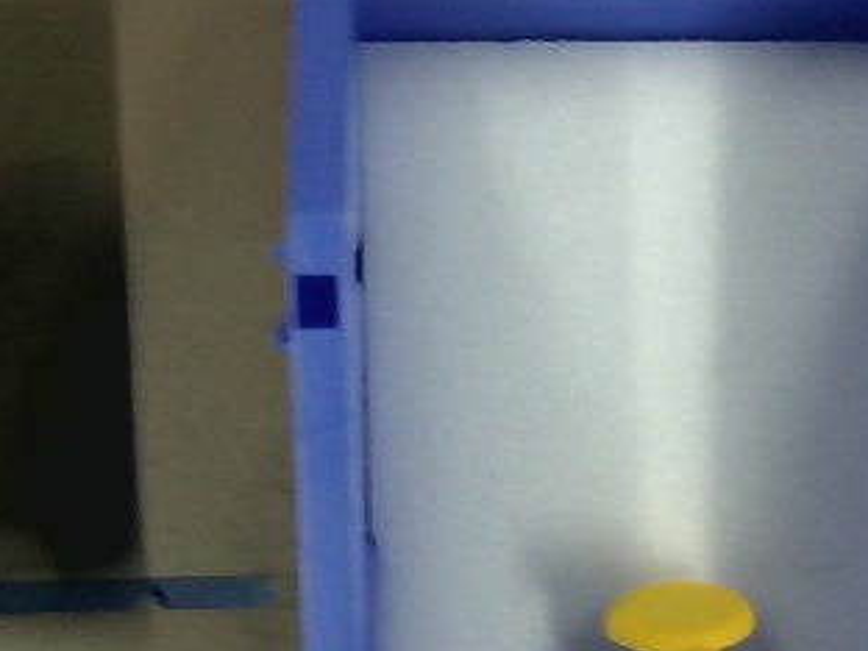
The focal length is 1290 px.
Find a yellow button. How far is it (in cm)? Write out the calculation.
Pixel: (680, 627)
Edge pixels: (605, 625), (755, 625)
Apparent size = 755 - 605 = 150 px
Real size: about 3.8 cm
Distance from the camera = focal length * real size / apparent size = 1290 * 3.8 / 150 = 32.7 cm
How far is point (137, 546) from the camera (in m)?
0.387
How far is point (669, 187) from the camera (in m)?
0.348
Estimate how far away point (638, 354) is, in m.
0.352
